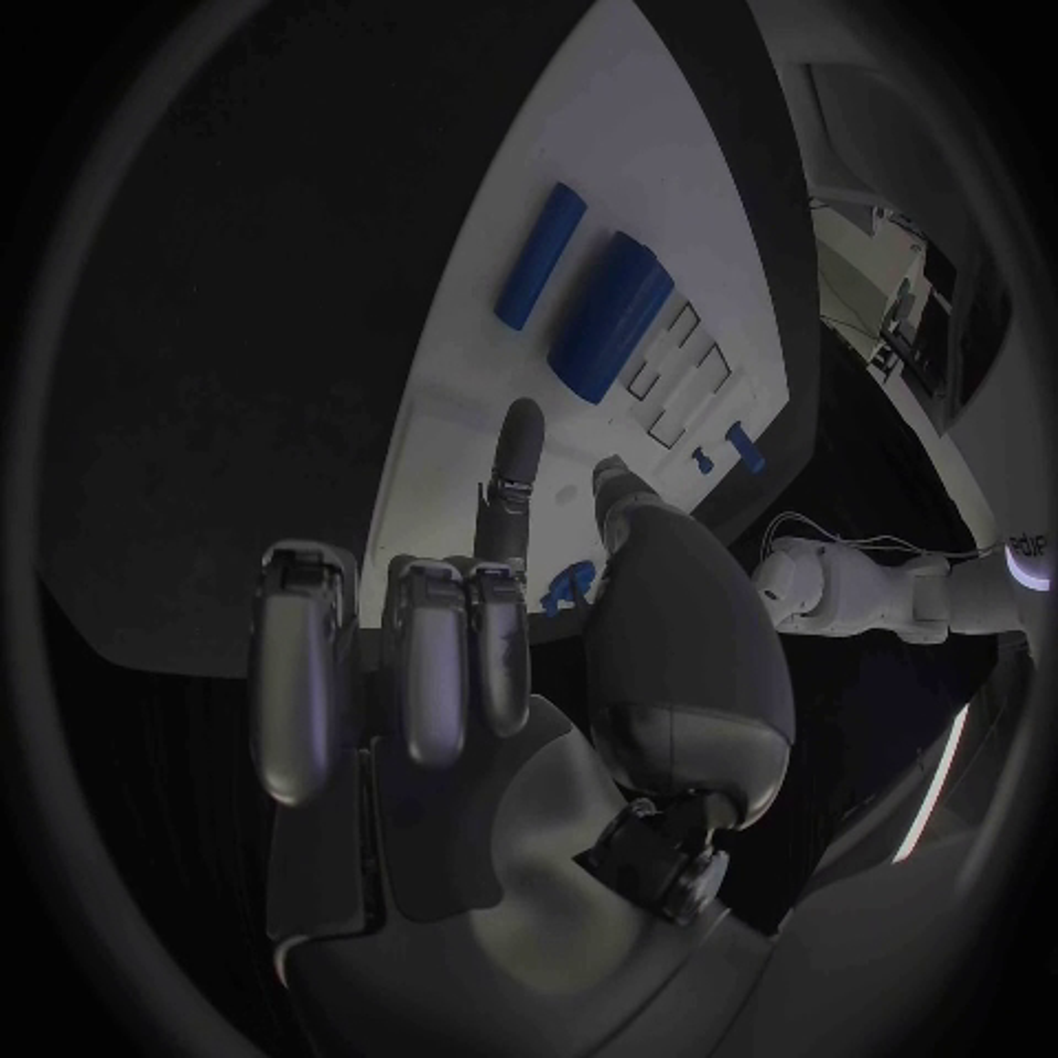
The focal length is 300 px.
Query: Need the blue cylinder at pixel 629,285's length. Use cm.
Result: Lengthwise, the blue cylinder at pixel 629,285 comes in at around 6.0 cm.
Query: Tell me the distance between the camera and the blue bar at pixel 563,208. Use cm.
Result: The z-distance from the camera to the blue bar at pixel 563,208 is 8.7 cm.
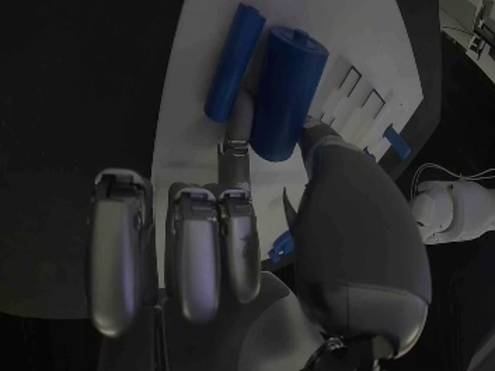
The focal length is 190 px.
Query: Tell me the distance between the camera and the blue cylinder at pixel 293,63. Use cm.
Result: The z-distance from the camera to the blue cylinder at pixel 293,63 is 8.5 cm.
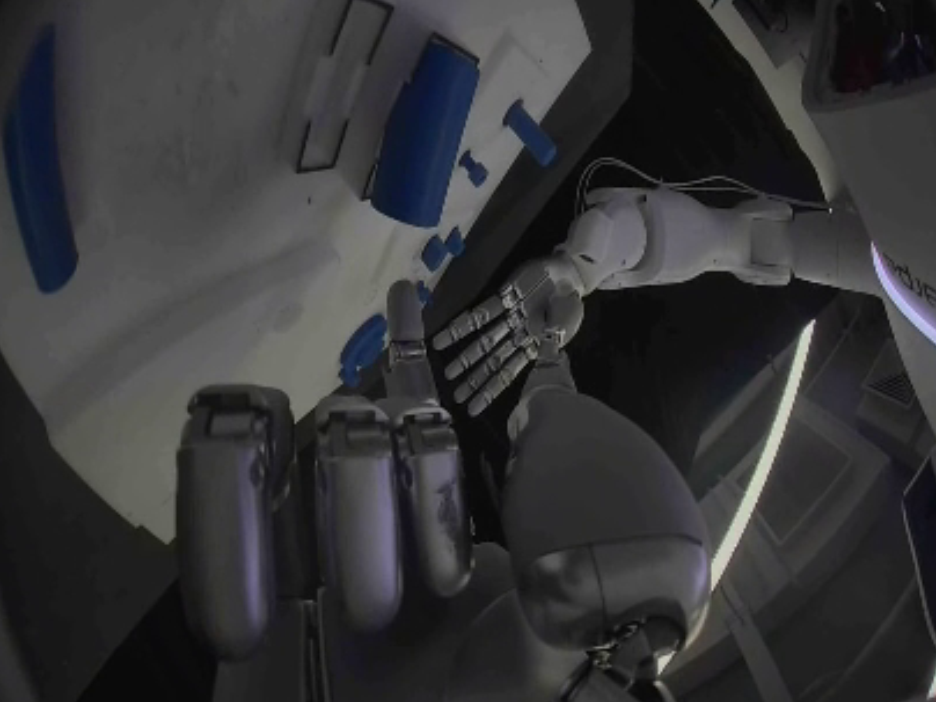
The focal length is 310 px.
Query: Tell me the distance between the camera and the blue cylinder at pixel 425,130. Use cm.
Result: The z-distance from the camera to the blue cylinder at pixel 425,130 is 11.1 cm.
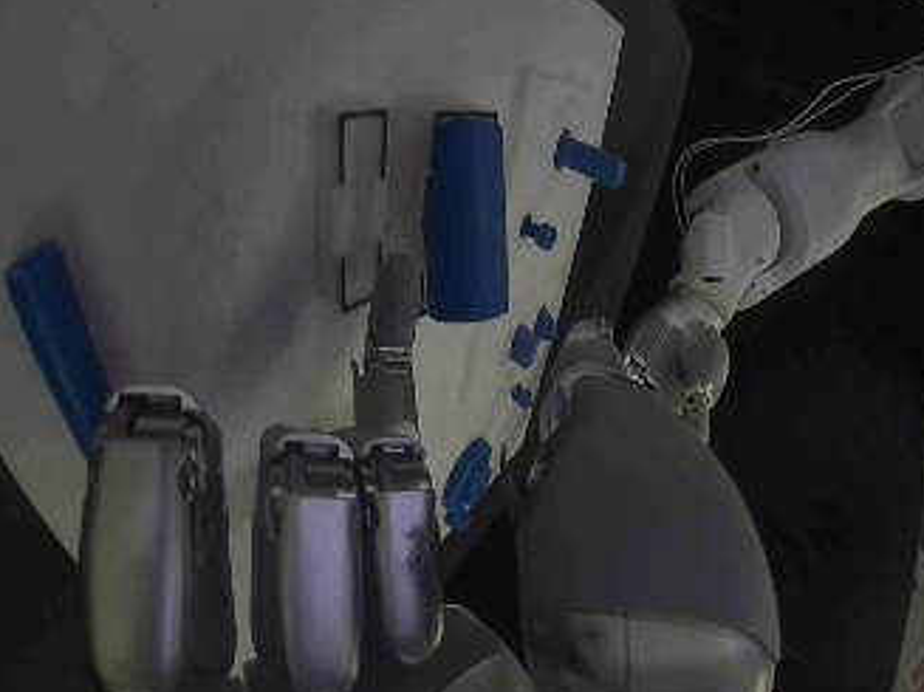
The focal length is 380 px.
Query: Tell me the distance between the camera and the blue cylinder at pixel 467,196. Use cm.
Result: The z-distance from the camera to the blue cylinder at pixel 467,196 is 12.8 cm.
